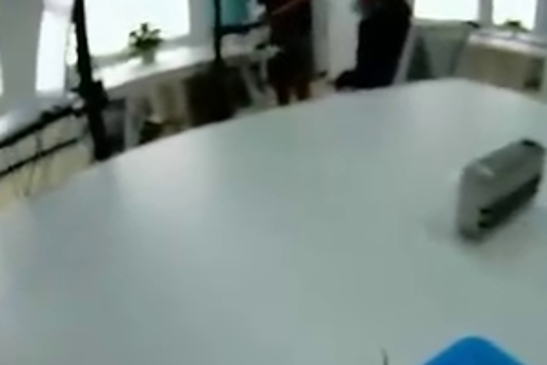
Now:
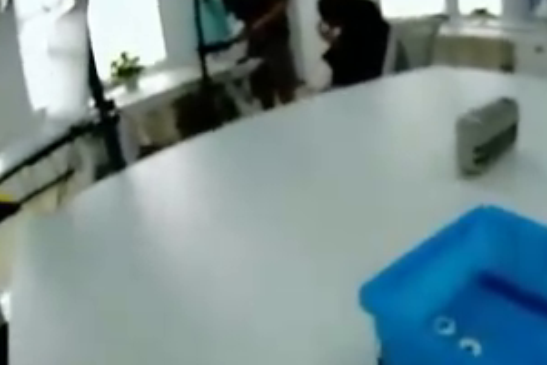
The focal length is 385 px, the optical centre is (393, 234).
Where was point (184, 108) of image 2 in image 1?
[195, 87]
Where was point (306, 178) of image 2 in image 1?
[274, 214]
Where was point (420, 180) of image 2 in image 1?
[408, 238]
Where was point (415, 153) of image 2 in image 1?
[410, 195]
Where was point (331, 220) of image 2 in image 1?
[286, 285]
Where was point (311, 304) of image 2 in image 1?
out of view
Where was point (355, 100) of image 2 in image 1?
[359, 111]
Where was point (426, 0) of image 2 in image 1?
[459, 6]
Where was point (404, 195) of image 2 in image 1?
[383, 259]
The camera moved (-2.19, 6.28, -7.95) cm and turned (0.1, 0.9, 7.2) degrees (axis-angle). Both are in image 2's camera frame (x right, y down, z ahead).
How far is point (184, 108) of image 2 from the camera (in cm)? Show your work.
In image 1: (195, 87)
Lens distortion: too large to triangulate
Estimated depth ≈ 222.8 cm
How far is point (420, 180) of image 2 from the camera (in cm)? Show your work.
In image 1: (408, 238)
Lens distortion: small
Without the rotation = (408, 238) rotated by (-0.1, -0.9, -7.2) degrees = (402, 237)
Parallax in y = 237 - 180 = 57 px
Pixels from centre = 237 - 234 = 3 px
Depth = (focal length * move down - pixels from centre * move ahead) / parallax = (385 * 6.28 - 3 * (-7.95)) / 57 = (2417.8 - (-23.85)) / 57 = 2441.65 / 57 = 42.8 cm
